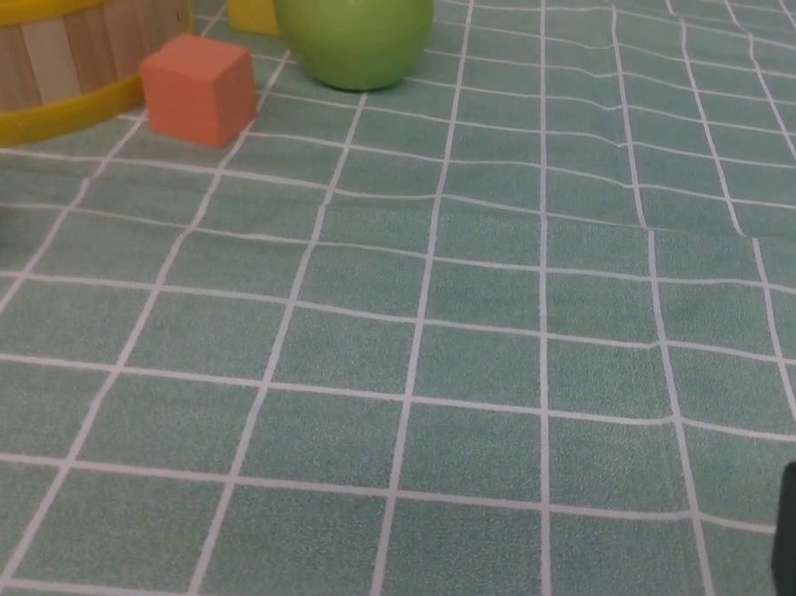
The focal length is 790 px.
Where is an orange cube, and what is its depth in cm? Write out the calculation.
Pixel: (199, 86)
Edges: (188, 142), (207, 38)
Apparent size = √((207 - 188)² + (142 - 38)²) = 106 px
True size ≈ 4.8 cm
Distance = focal length · true size / apparent size = 790 · 4.8 / 106 = 35.8 cm
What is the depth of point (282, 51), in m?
0.45
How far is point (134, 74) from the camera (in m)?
0.37
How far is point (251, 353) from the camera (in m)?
0.28
